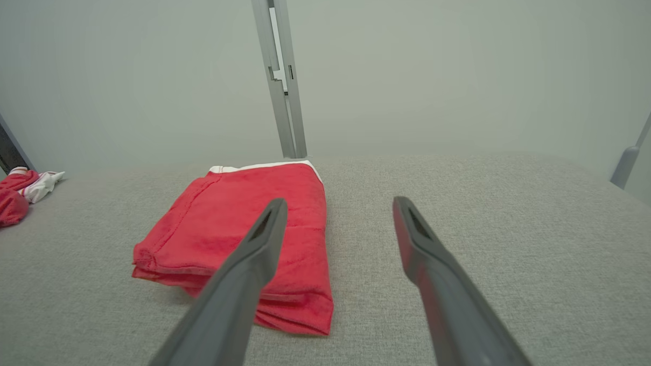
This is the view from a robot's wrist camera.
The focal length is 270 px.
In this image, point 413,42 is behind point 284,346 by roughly 44.0 cm.
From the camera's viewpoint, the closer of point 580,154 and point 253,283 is point 253,283.
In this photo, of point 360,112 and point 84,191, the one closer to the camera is point 84,191.
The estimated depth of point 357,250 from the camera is 26.9 cm.
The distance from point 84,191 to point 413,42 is 74.8 cm.
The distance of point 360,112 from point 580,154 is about 64.0 cm.
